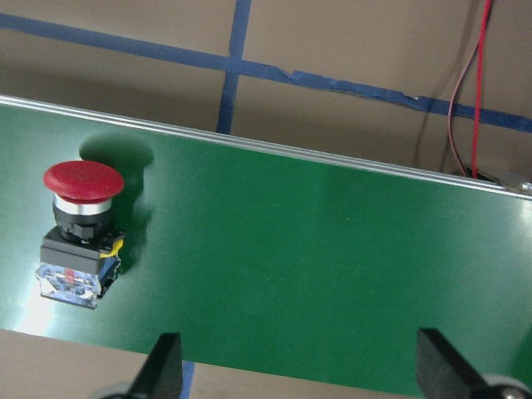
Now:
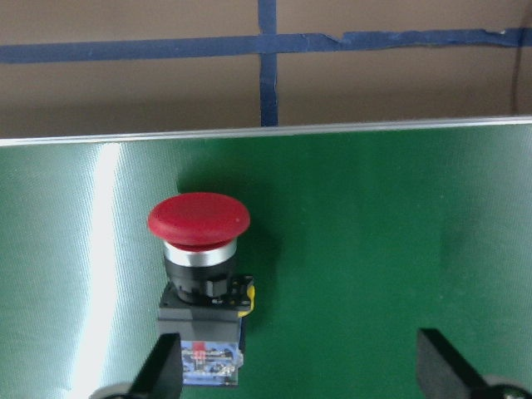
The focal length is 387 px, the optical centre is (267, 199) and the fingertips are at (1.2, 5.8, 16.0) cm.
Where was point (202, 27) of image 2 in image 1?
[184, 40]
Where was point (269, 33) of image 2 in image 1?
[236, 57]
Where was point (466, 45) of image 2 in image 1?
[387, 101]
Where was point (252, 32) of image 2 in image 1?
[222, 54]
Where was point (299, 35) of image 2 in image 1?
[259, 64]
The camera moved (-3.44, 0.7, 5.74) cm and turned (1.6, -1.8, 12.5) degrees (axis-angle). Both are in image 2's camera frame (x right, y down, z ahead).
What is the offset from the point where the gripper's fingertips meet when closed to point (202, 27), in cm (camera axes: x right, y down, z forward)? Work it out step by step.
In image 1: (184, 40)
Lens distortion: small
Corrected for the turn = (184, 40) rotated by (-1.6, 1.8, -12.5) degrees = (167, 73)
Disparity in y = 73 − 27 = 46 px
Pixels from centre = 73 − 199 = -126 px
Depth = (focal length × move down − pixels from centre × move ahead) / disparity = (387 × 0.7 − (-126) × 5.74) / 46 = (270.9 − (-723.24)) / 46 = 994.14 / 46 = 21.6 cm
Right of the camera = (x − centre x) × depth / focal length = (202 − 267) × 21.6 / 387 = -3.6 cm
Down from the camera = (y − centre y) × depth / focal length = (27 − 199) × 21.6 / 387 = -9.6 cm
Offset = (right, down, depth) − fingertips = (-3.6, -9.6, 21.6) − (1.2, 5.8, 16.0) = (-4.8, -15.4, 5.6) cm
If I closed now, would that point be between the fingertips? no
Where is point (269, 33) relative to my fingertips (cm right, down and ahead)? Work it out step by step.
In image 1: (236, 57)
Lens distortion: small
Corrected for the turn = (236, 57) rotated by (-1.6, 1.8, -12.5) degrees = (220, 78)
Disparity in x = 220 − 269 = -49 px
Pixels from centre = 220 − 267 = -47 px
Depth = (focal length × move right − pixels from centre × move ahead) / disparity = (387 × (-3.44) − (-47) × 5.74) / (-49) = (-1331.28 − (-269.78)) / (-49) = -1061.5 / (-49) = 21.7 cm
Right of the camera = (x − centre x) × depth / focal length = (269 − 267) × 21.7 / 387 = 0.1 cm
Down from the camera = (y − centre y) × depth / focal length = (33 − 199) × 21.7 / 387 = -9.3 cm
Offset = (right, down, depth) − fingertips = (0.1, -9.3, 21.7) − (1.2, 5.8, 16.0) = (-1.1, -15.1, 5.7) cm
If I closed now, would that point be between the fingertips? no
